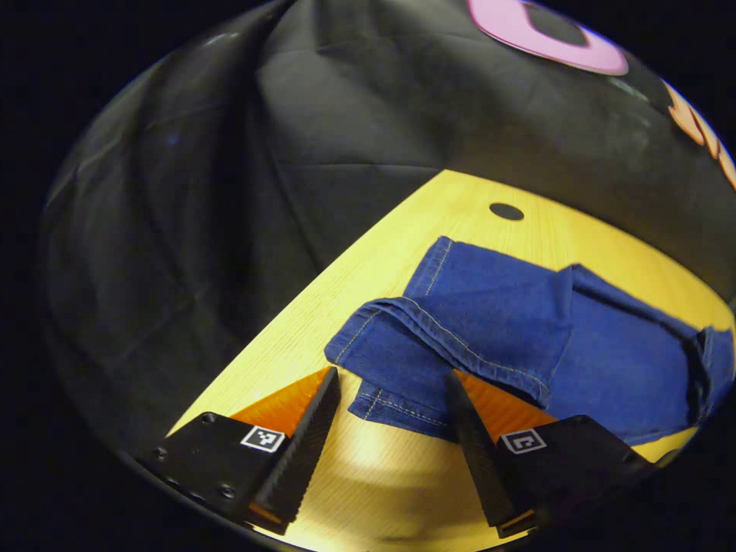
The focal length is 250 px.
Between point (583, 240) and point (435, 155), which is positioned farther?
point (435, 155)

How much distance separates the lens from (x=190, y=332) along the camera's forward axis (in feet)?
1.46

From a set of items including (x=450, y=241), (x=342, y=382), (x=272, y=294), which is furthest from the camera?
(x=272, y=294)

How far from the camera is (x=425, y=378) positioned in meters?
0.13

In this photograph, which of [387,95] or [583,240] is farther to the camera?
[387,95]

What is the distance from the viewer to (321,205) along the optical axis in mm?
579

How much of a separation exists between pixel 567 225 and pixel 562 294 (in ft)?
0.73

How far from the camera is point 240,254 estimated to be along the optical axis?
1.750 feet

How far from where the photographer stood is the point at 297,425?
7.7cm

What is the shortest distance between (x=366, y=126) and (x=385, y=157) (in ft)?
0.29

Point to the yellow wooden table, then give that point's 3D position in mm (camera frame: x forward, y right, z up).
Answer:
(395, 261), at (222, 25, 16)

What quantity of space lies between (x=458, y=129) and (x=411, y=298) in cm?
39.9

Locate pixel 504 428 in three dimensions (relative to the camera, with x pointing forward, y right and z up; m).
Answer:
(0.063, 0.048, -0.064)

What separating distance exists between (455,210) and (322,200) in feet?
1.20

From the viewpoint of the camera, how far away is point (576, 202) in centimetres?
31.7

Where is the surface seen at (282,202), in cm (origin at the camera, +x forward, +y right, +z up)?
(57.7, -22.2, 21.1)

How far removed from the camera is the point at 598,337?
0.13 m

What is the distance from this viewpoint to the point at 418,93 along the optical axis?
1.083ft

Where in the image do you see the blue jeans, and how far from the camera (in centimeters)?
(518,330), 14.8 centimeters
